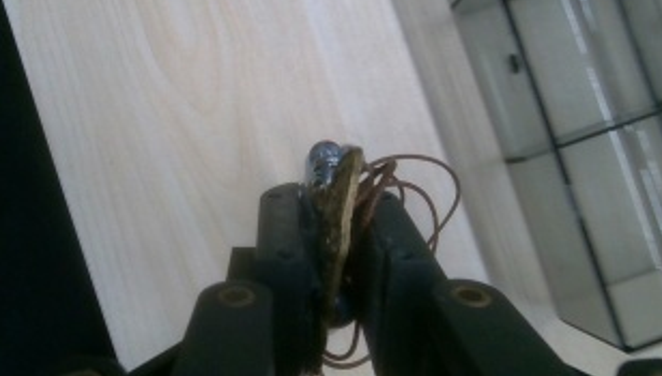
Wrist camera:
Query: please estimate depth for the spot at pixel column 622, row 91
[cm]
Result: It's about 19 cm away.
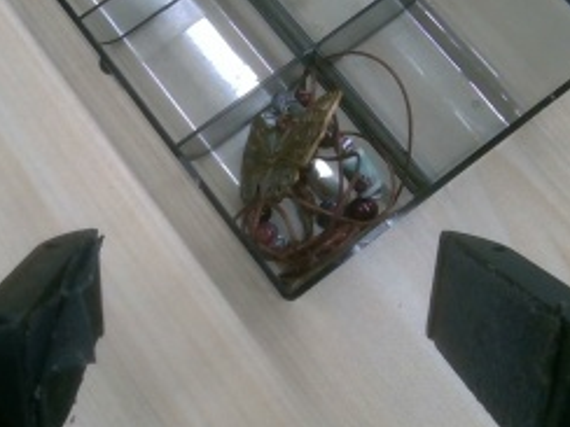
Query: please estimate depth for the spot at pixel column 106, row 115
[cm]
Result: It's about 19 cm away.
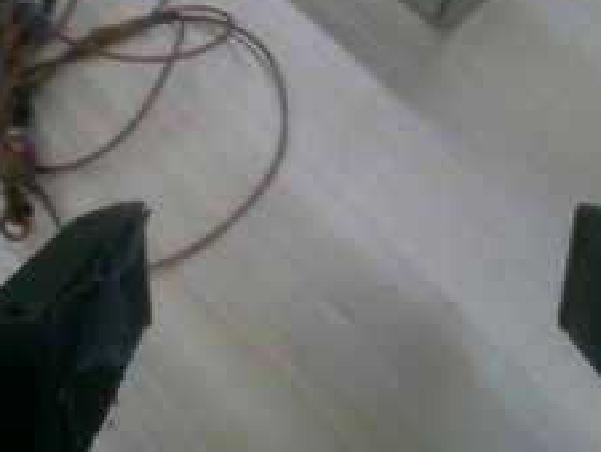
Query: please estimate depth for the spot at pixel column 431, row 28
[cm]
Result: It's about 15 cm away.
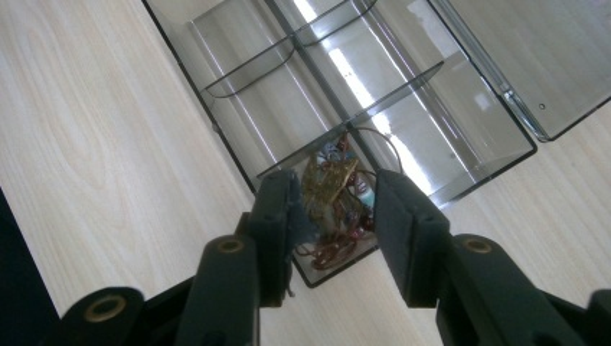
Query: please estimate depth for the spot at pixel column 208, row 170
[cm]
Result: It's about 20 cm away.
